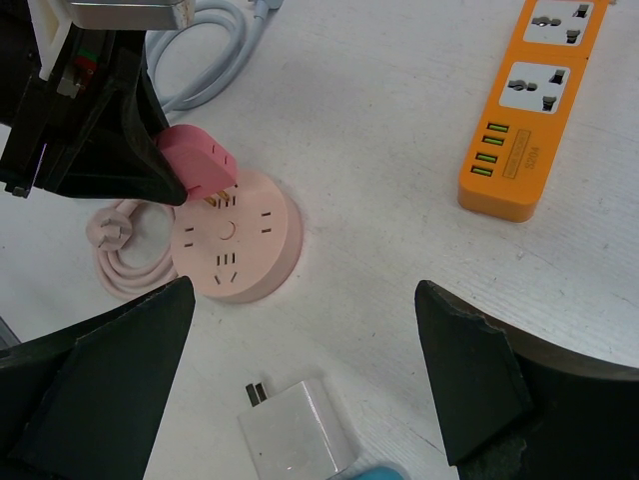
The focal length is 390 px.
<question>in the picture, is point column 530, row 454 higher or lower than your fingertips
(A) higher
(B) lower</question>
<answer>(B)</answer>
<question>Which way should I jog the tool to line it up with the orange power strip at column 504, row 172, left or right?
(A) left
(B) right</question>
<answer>(B)</answer>
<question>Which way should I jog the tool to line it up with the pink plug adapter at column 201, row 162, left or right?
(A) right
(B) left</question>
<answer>(B)</answer>
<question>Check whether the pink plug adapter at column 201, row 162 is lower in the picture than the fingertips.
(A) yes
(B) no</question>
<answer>(B)</answer>
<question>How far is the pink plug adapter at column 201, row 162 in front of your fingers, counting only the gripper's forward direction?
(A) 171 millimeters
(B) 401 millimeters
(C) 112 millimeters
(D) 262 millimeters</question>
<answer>(C)</answer>
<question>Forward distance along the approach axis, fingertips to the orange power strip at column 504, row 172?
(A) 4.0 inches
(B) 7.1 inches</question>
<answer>(A)</answer>
